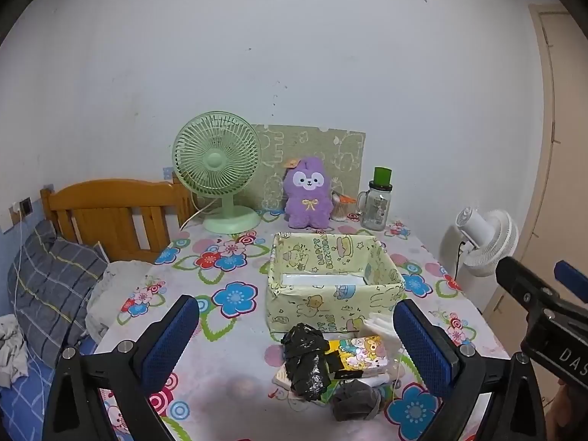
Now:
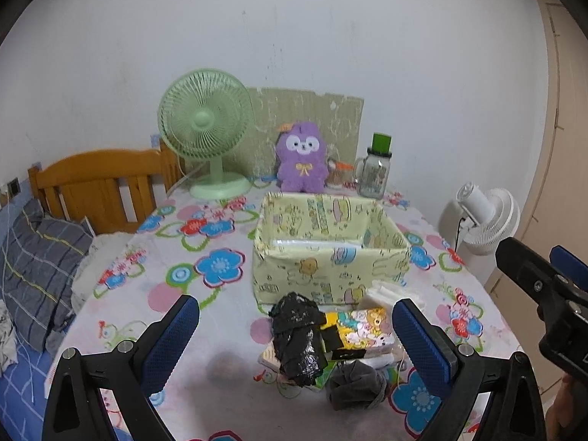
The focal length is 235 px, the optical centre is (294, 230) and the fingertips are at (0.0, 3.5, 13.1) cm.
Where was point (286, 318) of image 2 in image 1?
[296, 345]
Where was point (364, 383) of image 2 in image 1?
[361, 397]
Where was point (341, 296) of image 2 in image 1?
[344, 325]
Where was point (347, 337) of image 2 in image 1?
[347, 361]
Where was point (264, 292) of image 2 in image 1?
[276, 323]
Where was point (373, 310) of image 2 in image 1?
[369, 337]
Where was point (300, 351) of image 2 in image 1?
[308, 372]
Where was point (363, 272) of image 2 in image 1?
[362, 304]
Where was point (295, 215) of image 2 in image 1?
[303, 252]
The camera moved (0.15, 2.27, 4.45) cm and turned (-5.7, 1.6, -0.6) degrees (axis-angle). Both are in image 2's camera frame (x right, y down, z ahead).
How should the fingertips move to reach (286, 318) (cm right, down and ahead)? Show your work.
Match in image 1: (296, 345)
Lens distortion: small
Corrected for the turn = (296, 345) rotated by (5.7, -1.6, 0.6) degrees = (288, 317)
Shift in x = 288 - 286 = 2 px, too small to triangulate
Depth ≈ 21.9 cm
Right of the camera ≈ -0.8 cm
Down from the camera ≈ 8.7 cm
From the fingertips = (right, down, depth) - fingertips = (-0.8, 8.7, 21.9) - (0.0, 3.5, 13.1) = (-0.8, 5.2, 8.8) cm
Between the fingers? no
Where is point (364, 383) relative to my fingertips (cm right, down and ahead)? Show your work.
Match in image 1: (361, 397)
Lens distortion: too large to triangulate
Depth ≈ 17.1 cm
Right of the camera ≈ 6.2 cm
Down from the camera ≈ 13.7 cm
From the fingertips = (right, down, depth) - fingertips = (6.2, 13.7, 17.1) - (0.0, 3.5, 13.1) = (6.2, 10.2, 4.0) cm
Between the fingers? no
